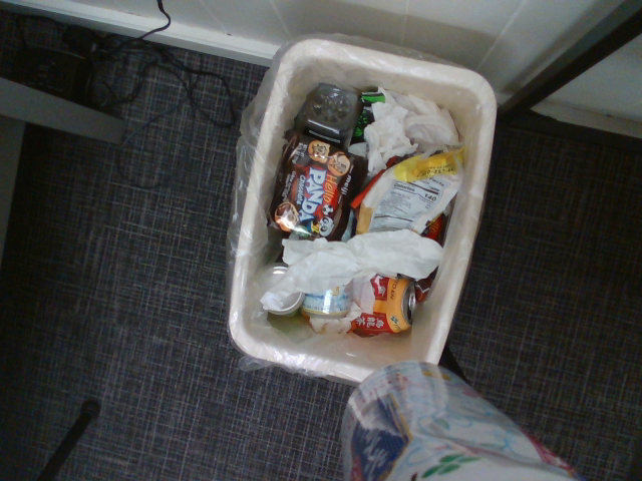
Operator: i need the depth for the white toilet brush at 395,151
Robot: This image doesn't seem to have a white toilet brush in it.
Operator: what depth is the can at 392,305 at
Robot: The image puts the can at 392,305 at a depth of 71.7 cm.
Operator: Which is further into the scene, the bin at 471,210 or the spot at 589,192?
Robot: Depth comparison of the bin at 471,210 and the spot at 589,192: the farther is the spot at 589,192.
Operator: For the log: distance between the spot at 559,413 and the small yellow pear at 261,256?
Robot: This image doesn't seem to have a small yellow pear in it.
